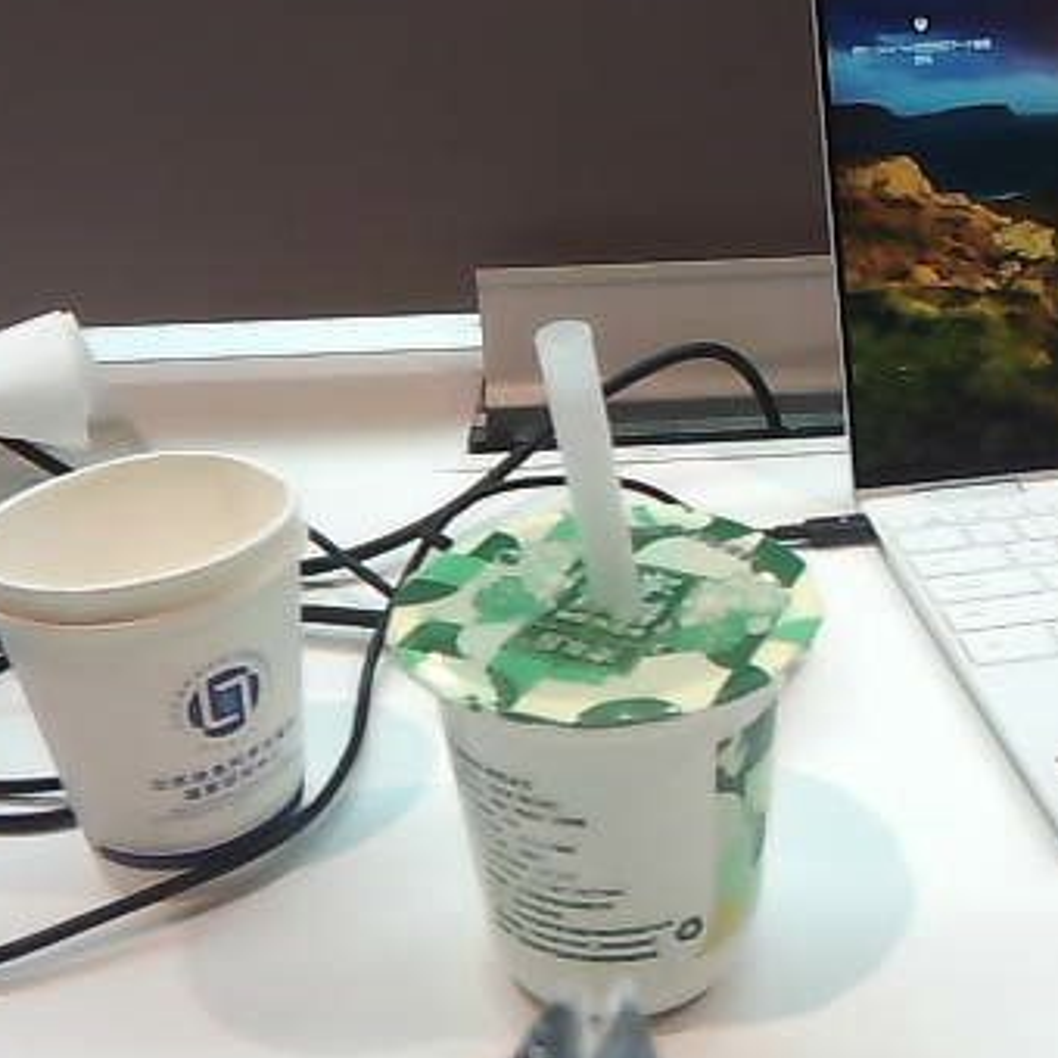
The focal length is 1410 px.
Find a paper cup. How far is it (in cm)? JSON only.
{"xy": [135, 583], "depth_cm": 31.1}
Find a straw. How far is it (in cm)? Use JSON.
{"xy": [564, 346], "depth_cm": 26.4}
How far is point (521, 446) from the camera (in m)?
0.61
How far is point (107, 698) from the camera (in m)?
0.32
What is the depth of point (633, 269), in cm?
67.4
